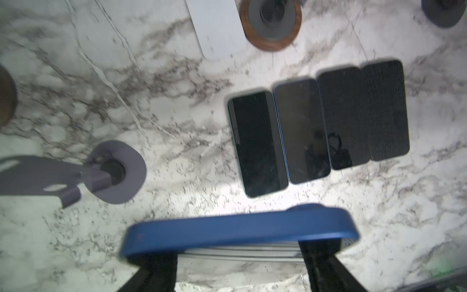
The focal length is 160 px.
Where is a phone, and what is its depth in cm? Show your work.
Pixel: (252, 108)
Edges: (236, 148), (280, 139)
Span in pixels = sqrt((280 - 236)**2 + (148 - 139)**2) = 45 px
True span ~ 6.8 cm
Depth = focal length * true span / span in pixels = 160 * 6.8 / 45 = 24.2 cm
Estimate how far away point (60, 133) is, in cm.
22.7
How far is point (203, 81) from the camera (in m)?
0.24
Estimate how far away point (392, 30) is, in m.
0.27
